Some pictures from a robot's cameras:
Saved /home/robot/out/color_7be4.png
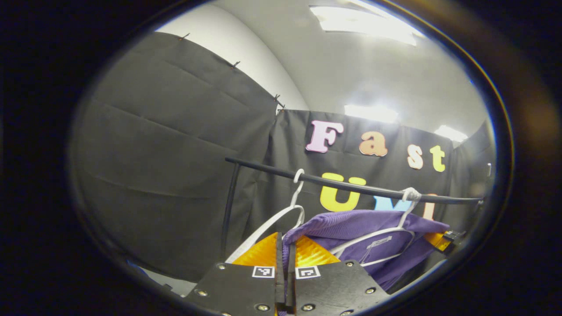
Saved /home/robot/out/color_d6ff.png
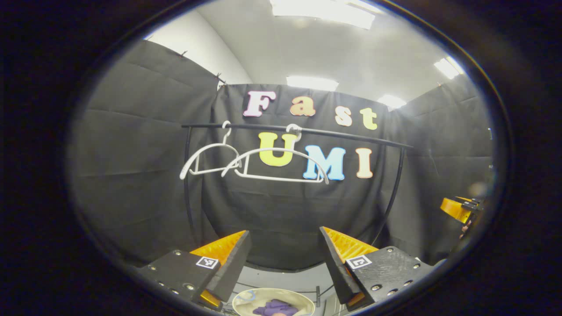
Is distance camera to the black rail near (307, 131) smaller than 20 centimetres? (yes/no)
No.
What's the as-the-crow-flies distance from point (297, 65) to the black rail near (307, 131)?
Approximately 262.1 centimetres.
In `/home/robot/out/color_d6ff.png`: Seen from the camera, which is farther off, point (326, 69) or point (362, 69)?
Point (326, 69).
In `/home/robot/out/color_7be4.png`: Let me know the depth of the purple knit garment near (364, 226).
Approximately 14.3 centimetres.
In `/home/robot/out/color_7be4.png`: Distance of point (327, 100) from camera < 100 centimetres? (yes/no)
No.
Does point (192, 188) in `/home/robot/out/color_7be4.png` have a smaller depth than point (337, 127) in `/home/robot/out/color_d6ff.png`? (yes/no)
Yes.
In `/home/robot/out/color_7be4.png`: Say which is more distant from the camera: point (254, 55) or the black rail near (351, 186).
Point (254, 55).
